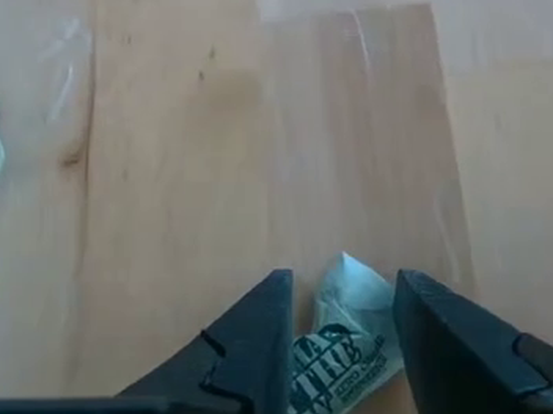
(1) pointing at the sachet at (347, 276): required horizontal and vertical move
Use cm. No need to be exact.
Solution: Left 0 cm, then up 1 cm
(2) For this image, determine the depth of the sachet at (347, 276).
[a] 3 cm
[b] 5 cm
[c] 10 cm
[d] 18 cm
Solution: [c] 10 cm
